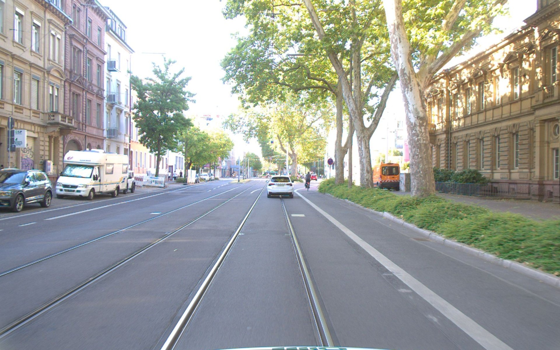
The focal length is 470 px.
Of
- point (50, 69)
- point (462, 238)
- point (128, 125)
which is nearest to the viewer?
point (462, 238)

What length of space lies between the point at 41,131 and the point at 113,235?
26.6 metres

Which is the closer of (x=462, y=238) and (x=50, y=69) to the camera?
(x=462, y=238)

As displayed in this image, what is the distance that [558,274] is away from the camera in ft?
23.4

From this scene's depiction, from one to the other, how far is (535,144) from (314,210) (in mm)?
15785

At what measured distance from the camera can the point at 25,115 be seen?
31.8 meters

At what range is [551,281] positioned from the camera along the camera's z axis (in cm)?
710

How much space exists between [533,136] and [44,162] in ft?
110

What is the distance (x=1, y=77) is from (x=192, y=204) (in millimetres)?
16282

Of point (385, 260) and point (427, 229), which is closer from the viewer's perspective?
point (385, 260)

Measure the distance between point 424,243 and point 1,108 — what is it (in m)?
27.8

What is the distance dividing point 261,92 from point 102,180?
55.4ft

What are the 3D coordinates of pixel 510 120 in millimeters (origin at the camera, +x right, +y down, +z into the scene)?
(15238, -3347, 31743)

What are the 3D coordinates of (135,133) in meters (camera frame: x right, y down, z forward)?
(-18.80, -4.69, 59.22)

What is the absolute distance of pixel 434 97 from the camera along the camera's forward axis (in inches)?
1784

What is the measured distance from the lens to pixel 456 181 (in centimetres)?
3271

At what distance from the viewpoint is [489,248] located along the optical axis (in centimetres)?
962

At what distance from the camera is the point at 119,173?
31.9 meters

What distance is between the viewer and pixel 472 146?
124ft

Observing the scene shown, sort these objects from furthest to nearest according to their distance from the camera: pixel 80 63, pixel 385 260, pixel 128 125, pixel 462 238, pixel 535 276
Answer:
pixel 128 125, pixel 80 63, pixel 462 238, pixel 385 260, pixel 535 276

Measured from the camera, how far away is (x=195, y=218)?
15.7 meters

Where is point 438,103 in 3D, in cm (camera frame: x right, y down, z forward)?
(1460, -614, 4458)

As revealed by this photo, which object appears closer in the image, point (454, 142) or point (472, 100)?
point (472, 100)
